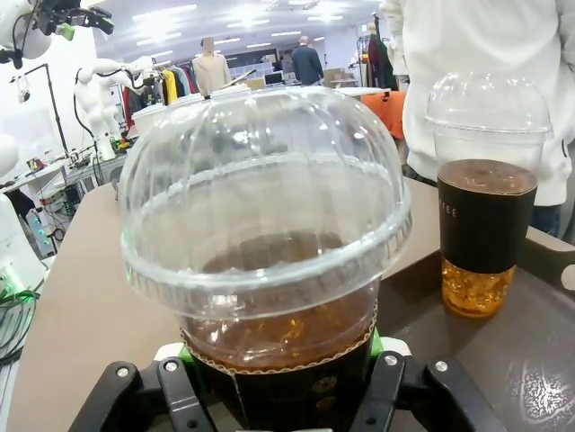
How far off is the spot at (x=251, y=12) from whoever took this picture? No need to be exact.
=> roughly 194 inches
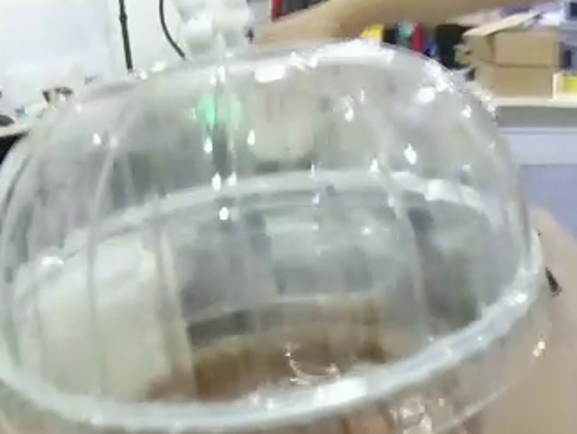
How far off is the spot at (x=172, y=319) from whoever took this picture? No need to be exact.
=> roughly 3 inches
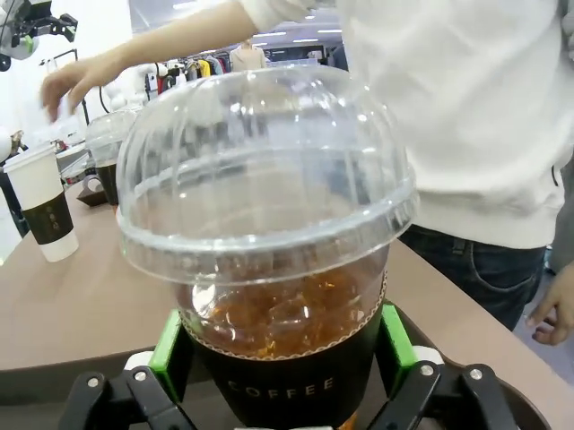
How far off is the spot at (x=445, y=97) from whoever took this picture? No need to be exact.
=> roughly 12 inches
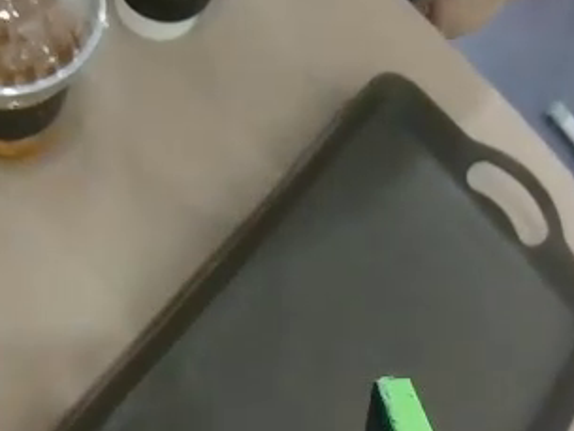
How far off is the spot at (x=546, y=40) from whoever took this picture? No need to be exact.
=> roughly 75 inches
